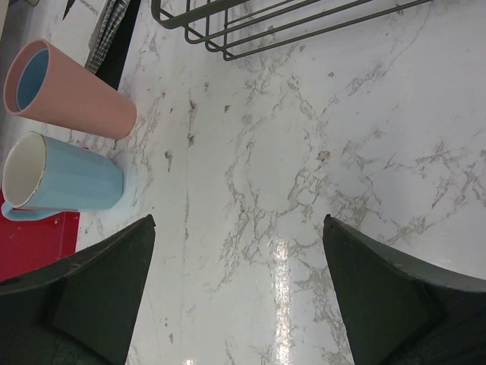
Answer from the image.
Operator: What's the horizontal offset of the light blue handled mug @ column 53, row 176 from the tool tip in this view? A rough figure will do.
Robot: left 19 cm
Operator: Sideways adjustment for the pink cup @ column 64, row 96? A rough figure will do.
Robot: left 19 cm
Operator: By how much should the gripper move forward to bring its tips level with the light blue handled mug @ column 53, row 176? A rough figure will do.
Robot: approx. 12 cm
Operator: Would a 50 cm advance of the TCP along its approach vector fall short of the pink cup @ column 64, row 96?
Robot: no
